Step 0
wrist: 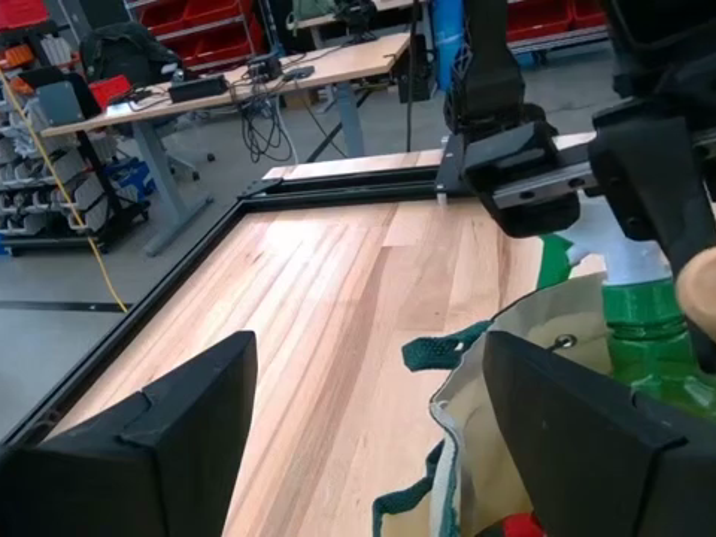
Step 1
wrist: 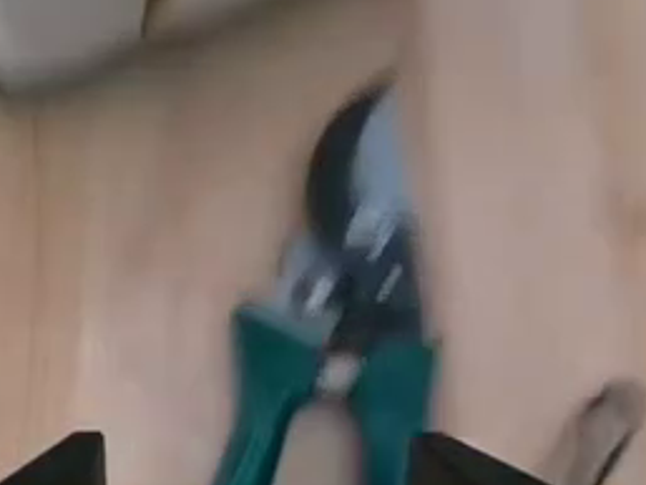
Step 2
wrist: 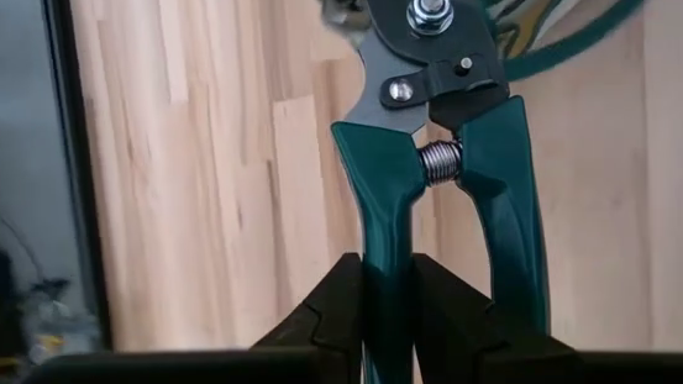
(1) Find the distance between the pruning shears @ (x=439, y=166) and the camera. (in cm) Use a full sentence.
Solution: The camera sees the pruning shears @ (x=439, y=166) at a depth of 10 centimetres.
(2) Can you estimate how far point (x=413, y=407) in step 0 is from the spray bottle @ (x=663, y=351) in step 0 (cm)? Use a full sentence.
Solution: From the spray bottle @ (x=663, y=351) in step 0 to point (x=413, y=407) in step 0 it is 20 centimetres.
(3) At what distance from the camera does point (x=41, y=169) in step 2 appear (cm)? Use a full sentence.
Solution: Looking through the camera, point (x=41, y=169) in step 2 is about 43 centimetres away.
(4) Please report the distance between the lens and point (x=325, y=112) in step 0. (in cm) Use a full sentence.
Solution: The depth of point (x=325, y=112) in step 0 is 356 centimetres.
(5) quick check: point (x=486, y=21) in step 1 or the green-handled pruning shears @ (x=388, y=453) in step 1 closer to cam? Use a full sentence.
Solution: Between point (x=486, y=21) in step 1 and the green-handled pruning shears @ (x=388, y=453) in step 1, the lens is nearest to the green-handled pruning shears @ (x=388, y=453) in step 1.
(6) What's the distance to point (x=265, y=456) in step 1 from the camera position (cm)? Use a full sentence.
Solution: In camera coordinates, point (x=265, y=456) in step 1 has a depth of 18 centimetres.
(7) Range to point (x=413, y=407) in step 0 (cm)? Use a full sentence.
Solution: Seen from the camera, point (x=413, y=407) in step 0 lies at a depth of 37 centimetres.
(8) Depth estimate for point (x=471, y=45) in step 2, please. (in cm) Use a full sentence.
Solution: The camera is separated from point (x=471, y=45) in step 2 by 10 centimetres.
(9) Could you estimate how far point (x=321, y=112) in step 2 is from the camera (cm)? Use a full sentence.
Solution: The photo places point (x=321, y=112) in step 2 at a depth of 32 centimetres.
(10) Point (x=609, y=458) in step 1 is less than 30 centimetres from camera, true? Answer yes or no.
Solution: yes
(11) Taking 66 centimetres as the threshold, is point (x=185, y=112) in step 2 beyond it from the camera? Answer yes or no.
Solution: no
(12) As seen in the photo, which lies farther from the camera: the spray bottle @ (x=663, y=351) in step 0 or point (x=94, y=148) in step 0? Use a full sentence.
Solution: Ranking the spray bottle @ (x=663, y=351) in step 0 and point (x=94, y=148) in step 0 by depth, the farther comes out as point (x=94, y=148) in step 0.
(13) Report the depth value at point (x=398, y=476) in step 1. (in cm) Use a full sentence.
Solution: The camera is separated from point (x=398, y=476) in step 1 by 18 centimetres.
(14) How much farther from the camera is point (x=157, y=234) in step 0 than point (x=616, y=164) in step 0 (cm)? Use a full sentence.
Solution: Along the optical axis, point (x=157, y=234) in step 0 is offset behind point (x=616, y=164) in step 0 by 261 centimetres.
